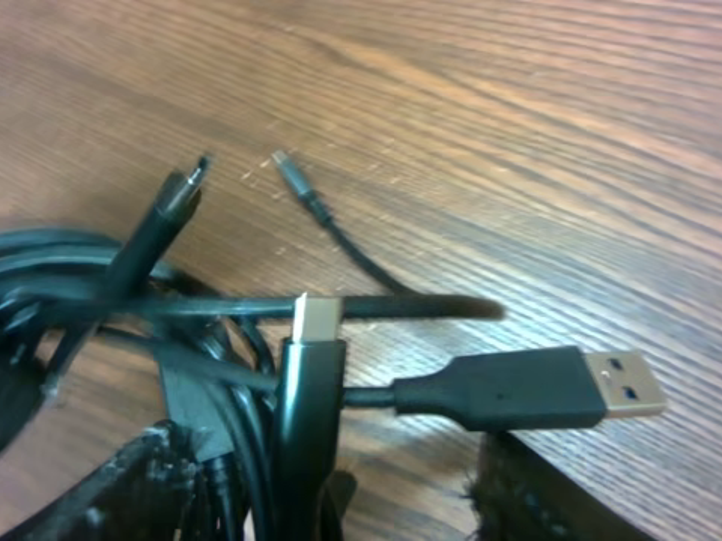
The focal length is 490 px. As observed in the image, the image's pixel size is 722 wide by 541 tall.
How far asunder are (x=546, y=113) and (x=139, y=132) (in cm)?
20.8

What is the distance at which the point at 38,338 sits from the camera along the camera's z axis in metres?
0.113

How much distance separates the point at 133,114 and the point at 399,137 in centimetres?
14.8

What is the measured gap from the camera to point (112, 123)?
26.3 cm

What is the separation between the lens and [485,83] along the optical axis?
23.8 centimetres

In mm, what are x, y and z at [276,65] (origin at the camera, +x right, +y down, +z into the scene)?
(-46, -111, 261)

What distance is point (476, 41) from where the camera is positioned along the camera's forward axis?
0.248m

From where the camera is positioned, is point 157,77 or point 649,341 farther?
point 157,77

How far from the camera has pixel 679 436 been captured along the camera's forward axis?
17.5cm

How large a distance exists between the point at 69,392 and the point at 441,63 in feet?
0.770

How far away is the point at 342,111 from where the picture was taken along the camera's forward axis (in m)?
0.244

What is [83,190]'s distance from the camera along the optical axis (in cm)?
24.9

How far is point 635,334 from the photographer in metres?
0.189

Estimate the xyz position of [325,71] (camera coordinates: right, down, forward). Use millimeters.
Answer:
(-19, -105, 255)

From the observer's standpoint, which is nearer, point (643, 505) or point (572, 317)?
point (643, 505)

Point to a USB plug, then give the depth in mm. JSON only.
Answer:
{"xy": [549, 386], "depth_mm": 90}

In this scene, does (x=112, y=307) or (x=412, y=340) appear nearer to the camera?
(x=112, y=307)

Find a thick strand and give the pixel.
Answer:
(309, 406)

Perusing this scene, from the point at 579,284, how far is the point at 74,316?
0.581ft
